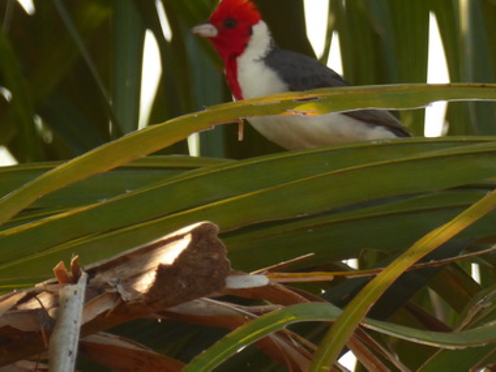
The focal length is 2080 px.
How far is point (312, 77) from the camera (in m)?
1.165
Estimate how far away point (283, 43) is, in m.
1.195
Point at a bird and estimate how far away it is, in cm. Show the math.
Position in the image: (282, 77)
Opposite edges: (209, 17), (373, 140)
Size in pixels = √((373 − 209)² + (140 − 17)²) = 205 px
Physical size ≈ 11.8 cm
Depth = focal length × physical size ÷ size in pixels = 2080 × 11.8 ÷ 205 = 119.7 cm
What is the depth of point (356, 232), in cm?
74.8
